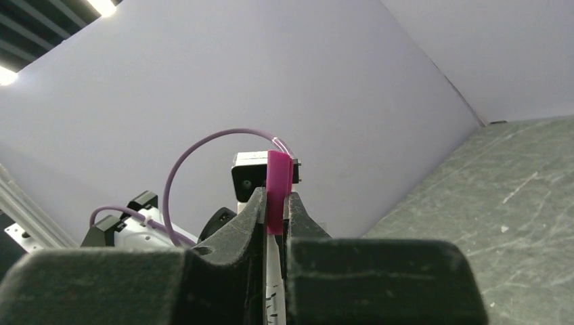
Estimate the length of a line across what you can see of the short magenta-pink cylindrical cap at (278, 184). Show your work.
Actual size ≈ 4.0 cm
Edge pixels: (274, 234), (281, 152)
Size in the image = sqrt((281 - 274)^2 + (234 - 152)^2) = 82 px
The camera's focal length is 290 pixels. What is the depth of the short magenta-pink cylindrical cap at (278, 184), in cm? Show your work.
Depth = focal length * actual size / size in the image = 290 * 4.0 / 82 = 14.1 cm
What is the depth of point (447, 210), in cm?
59.9
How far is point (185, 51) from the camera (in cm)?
74.8
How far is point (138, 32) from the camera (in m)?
0.74
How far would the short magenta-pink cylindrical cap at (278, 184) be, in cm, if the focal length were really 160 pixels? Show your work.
Depth = focal length * actual size / size in the image = 160 * 4.0 / 82 = 7.8 cm
